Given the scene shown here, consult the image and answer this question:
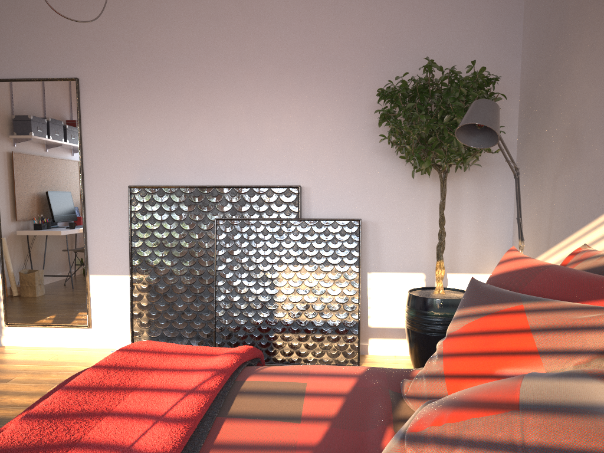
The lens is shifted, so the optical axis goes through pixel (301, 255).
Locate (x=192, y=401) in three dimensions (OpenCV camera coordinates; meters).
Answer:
(-0.30, 0.40, 1.43)

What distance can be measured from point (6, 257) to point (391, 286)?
9.57 feet

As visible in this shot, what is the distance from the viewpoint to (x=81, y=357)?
12.5 ft

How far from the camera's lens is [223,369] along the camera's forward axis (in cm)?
170

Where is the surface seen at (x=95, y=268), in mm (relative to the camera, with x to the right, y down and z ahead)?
(-1561, 102, 3956)

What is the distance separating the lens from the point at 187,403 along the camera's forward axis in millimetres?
1412

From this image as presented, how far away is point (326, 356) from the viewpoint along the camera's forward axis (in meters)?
3.61

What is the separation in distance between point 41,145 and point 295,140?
1885mm

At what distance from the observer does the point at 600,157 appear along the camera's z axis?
243 centimetres

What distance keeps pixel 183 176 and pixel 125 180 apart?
0.44m

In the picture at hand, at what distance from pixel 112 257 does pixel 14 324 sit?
0.95 meters

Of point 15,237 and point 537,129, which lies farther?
point 15,237

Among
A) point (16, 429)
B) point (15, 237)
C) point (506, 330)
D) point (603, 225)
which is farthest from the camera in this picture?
point (15, 237)

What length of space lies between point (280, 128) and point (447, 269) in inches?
61.7

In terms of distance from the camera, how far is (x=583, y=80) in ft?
8.60

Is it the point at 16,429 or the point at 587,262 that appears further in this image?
the point at 587,262

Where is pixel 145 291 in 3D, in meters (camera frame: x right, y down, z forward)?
(-1.14, 0.27, 3.82)

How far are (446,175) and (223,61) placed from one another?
175cm

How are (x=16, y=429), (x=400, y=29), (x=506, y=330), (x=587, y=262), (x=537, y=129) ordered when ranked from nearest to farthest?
(x=16, y=429), (x=506, y=330), (x=587, y=262), (x=537, y=129), (x=400, y=29)

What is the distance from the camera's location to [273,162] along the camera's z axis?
3.75m

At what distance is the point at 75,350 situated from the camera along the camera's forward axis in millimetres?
3977

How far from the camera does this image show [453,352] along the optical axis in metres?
1.62
